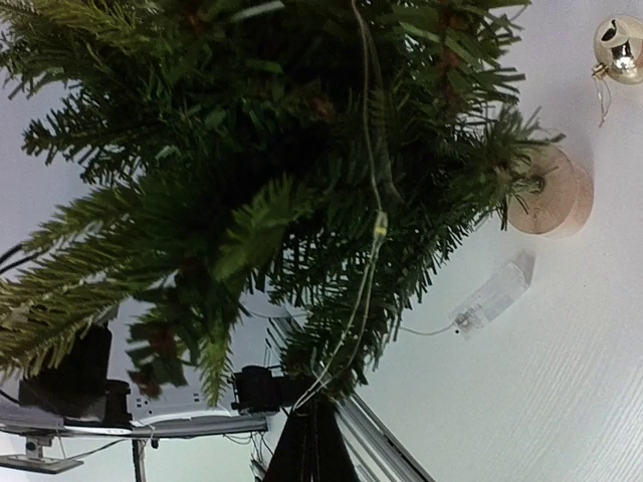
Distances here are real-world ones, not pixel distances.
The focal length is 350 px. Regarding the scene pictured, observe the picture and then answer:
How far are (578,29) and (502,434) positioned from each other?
403 millimetres

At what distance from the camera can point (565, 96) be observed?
9.49 inches

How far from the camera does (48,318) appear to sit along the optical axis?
8.3 centimetres

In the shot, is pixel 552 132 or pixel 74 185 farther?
pixel 74 185

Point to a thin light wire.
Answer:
(380, 228)

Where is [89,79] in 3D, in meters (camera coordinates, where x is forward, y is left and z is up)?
(0.103, 0.086, 0.062)

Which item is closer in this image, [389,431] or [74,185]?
[389,431]

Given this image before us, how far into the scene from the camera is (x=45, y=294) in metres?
0.084

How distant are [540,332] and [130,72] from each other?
0.347 m

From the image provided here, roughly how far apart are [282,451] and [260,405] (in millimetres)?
543

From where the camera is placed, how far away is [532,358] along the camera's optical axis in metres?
0.264

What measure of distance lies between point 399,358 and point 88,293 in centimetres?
41.2

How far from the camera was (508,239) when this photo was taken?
303 mm

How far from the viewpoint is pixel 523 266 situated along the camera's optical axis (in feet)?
0.936

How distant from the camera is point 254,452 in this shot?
0.937 m

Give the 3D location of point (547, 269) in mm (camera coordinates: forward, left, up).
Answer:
(262, -209, -25)

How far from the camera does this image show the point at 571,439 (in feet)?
0.691
